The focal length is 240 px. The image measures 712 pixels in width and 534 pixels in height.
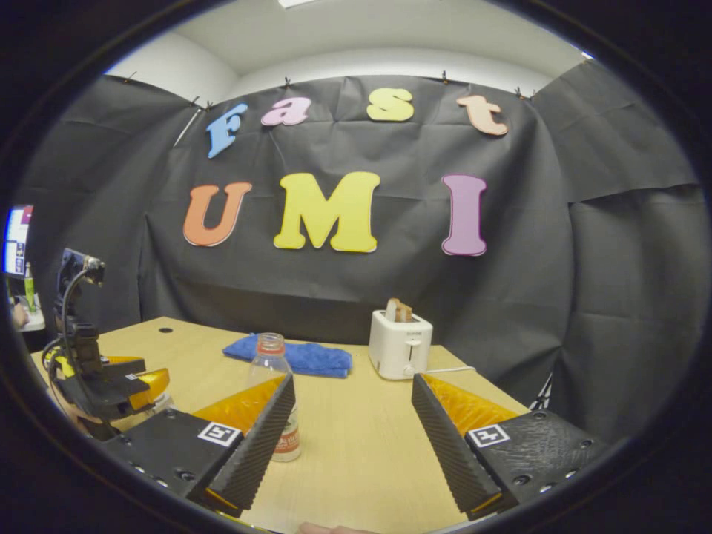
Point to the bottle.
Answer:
(273,371)

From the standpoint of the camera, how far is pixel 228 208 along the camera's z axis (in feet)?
2.816

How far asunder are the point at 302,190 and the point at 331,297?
446 millimetres

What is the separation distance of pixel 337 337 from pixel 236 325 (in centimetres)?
41.0

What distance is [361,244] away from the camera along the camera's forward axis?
0.759 meters

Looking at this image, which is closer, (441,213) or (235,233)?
(441,213)

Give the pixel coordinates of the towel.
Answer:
[300, 357]

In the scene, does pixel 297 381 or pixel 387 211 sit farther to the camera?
pixel 387 211

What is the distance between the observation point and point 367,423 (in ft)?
1.103

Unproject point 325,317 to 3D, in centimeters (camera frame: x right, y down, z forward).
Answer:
(-10.3, 19.2, 77.3)

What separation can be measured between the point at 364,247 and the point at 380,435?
60.0cm

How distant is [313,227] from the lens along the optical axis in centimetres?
78.9

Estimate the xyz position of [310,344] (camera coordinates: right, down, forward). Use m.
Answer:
(-0.138, 0.264, 0.673)

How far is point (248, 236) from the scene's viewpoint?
32.52 inches

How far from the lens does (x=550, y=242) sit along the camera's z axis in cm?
61.8

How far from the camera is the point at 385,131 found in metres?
0.818

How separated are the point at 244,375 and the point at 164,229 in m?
0.935

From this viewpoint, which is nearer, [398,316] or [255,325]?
[398,316]

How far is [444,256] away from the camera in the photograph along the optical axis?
2.322ft
